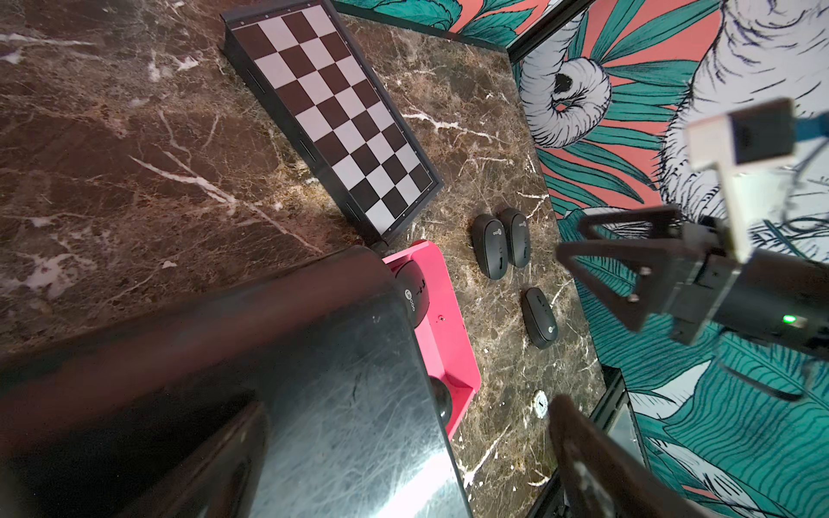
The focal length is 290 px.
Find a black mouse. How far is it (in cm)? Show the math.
Pixel: (488, 229)
Opposite edges: (486, 214), (494, 279)
Size in pixels = sqrt((494 - 486)^2 + (279 - 214)^2) = 65 px
Real size: about 9.5 cm
Distance = focal length * real size / size in pixels = 290 * 9.5 / 65 = 42.4 cm
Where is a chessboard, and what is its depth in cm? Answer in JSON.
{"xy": [317, 76], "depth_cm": 30.3}
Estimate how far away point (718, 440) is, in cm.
57.1
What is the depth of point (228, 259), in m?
0.26
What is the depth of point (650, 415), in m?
0.65
